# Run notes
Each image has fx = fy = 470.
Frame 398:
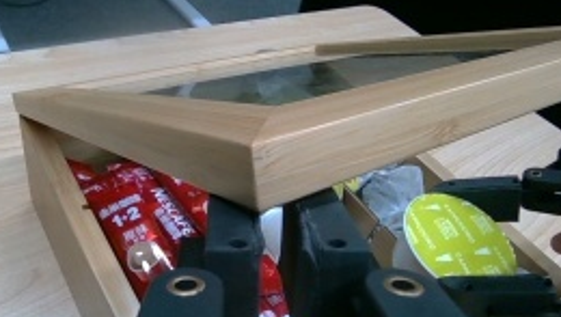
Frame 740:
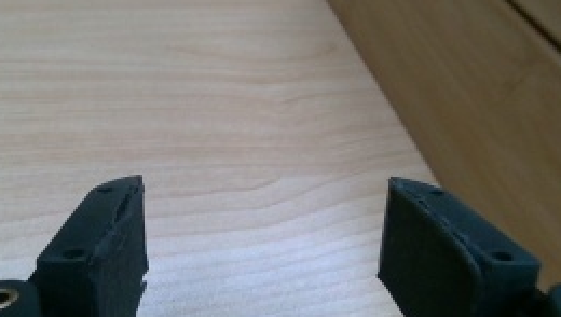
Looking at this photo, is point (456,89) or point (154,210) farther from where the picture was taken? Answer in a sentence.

Of point (456,89) and point (154,210), the one farther from the camera is point (456,89).

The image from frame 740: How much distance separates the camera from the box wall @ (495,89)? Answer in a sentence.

Looking through the camera, the box wall @ (495,89) is about 19.2 cm away.

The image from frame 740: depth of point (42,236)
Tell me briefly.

By my estimate, point (42,236) is 16.0 cm from the camera.

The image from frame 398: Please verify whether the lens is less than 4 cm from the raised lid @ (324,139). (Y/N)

N.

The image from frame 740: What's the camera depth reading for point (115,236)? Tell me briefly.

Measured from the camera, point (115,236) is 7.6 cm away.

